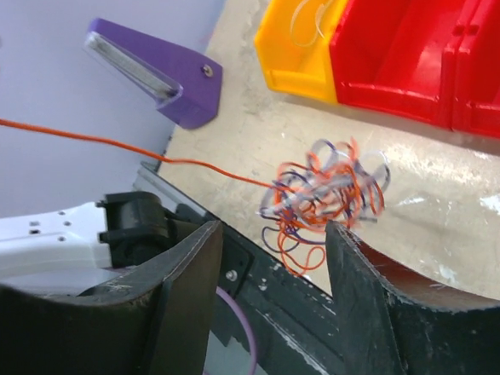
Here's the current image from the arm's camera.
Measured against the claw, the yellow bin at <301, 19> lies right.
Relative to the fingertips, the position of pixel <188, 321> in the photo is lower.
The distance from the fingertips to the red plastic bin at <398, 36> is 30.6 cm.
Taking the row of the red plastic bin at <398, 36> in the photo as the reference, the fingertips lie below it.
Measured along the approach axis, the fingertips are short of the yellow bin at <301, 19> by 34.8 cm.
